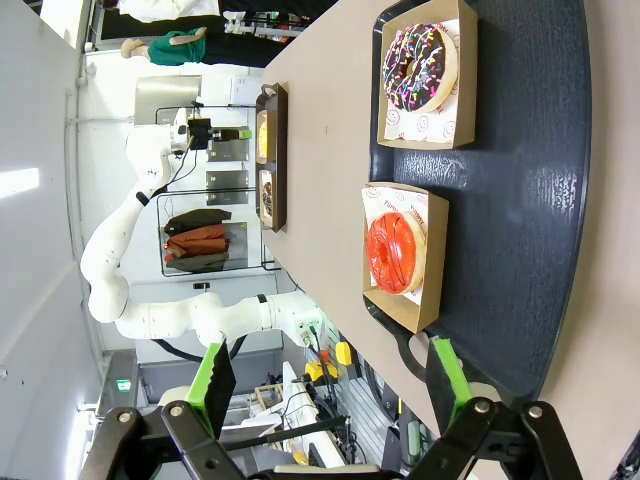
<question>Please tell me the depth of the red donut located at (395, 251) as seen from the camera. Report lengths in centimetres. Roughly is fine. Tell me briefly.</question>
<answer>The camera is separated from the red donut located at (395, 251) by 38 cm.</answer>
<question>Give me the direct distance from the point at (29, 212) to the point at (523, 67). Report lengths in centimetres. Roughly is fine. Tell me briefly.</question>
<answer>The point at (29, 212) and the point at (523, 67) are 326 cm apart.</answer>
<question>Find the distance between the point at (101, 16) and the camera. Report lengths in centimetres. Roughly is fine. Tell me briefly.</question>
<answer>The range from the camera to the point at (101, 16) is 293 cm.</answer>
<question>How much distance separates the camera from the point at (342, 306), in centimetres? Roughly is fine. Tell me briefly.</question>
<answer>From where the picture was taken, the point at (342, 306) is about 63 cm away.</answer>
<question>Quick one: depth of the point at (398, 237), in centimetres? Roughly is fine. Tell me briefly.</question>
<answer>The depth of the point at (398, 237) is 38 cm.</answer>
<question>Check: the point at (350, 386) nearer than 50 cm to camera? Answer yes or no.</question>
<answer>No.</answer>
